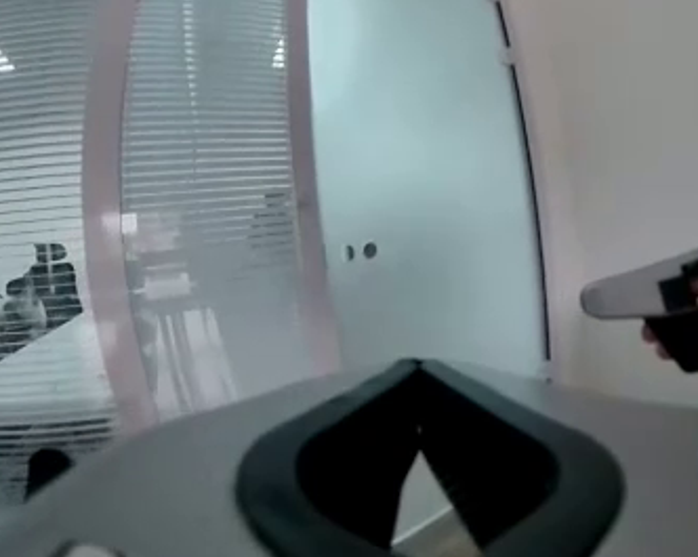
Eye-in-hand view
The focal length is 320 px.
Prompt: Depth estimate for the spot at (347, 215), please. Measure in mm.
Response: ~773 mm

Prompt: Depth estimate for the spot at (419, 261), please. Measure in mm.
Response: ~866 mm

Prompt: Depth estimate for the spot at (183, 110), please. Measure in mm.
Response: ~577 mm

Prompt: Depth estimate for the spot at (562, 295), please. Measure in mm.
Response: ~1126 mm

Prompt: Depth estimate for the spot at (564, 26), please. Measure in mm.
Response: ~851 mm

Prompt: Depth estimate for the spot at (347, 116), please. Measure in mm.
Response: ~740 mm

